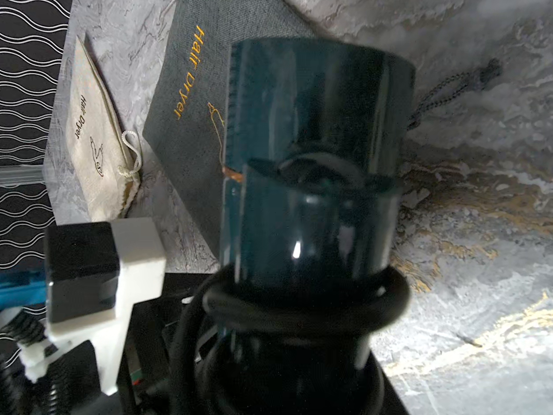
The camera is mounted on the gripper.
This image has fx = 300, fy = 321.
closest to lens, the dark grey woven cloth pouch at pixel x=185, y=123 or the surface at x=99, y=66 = the dark grey woven cloth pouch at pixel x=185, y=123
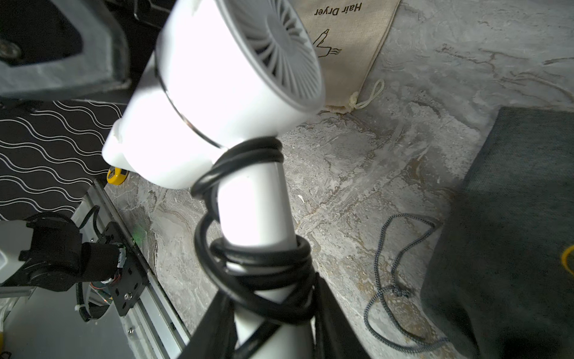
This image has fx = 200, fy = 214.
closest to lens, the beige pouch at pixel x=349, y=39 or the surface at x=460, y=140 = the surface at x=460, y=140
